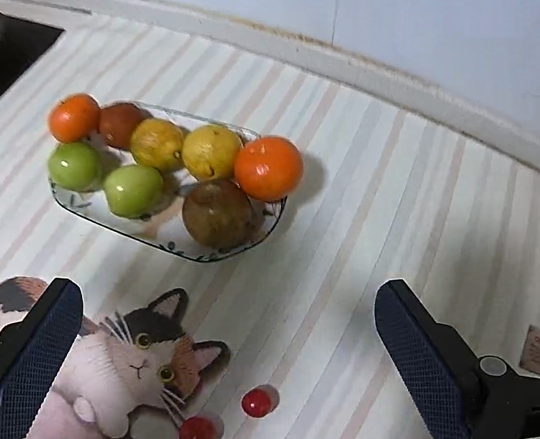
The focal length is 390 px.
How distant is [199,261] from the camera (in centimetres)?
35.8

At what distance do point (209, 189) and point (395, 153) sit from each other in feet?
0.755

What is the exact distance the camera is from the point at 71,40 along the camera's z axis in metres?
0.543

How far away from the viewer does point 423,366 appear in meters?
0.086

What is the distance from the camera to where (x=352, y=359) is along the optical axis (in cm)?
35.0

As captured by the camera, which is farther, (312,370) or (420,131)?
(420,131)

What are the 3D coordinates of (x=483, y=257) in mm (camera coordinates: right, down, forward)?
(238, 47, 391)

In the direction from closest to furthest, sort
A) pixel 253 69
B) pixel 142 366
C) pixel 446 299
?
1. pixel 142 366
2. pixel 446 299
3. pixel 253 69

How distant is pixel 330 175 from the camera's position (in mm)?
434

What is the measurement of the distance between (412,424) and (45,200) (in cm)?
46.7

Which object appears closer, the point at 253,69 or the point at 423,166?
the point at 423,166

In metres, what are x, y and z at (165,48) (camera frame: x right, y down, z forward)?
(-0.152, -0.251, 0.525)

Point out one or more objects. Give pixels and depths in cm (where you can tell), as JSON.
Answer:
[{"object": "reddish-brown fruit", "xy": [122, 125], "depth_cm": 39.8}, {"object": "large brown fruit", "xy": [218, 214], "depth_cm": 34.3}, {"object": "striped mat", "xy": [358, 188], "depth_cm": 42.7}, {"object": "cat printed there", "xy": [135, 360], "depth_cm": 34.5}, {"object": "glass plate", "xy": [273, 217]}]

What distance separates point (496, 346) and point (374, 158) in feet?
0.833

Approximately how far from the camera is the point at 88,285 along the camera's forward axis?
14.78 inches

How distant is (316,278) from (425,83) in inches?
10.69

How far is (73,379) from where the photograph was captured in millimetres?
332

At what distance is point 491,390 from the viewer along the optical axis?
2.65 inches
